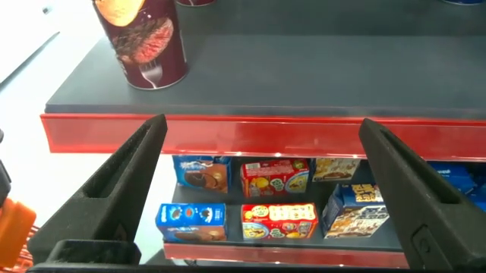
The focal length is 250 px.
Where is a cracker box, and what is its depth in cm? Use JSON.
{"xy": [272, 221], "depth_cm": 48.1}
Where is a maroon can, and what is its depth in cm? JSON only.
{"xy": [139, 21], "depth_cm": 19.4}
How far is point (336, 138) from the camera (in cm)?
22.3
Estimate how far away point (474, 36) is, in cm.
30.6
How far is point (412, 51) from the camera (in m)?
0.282
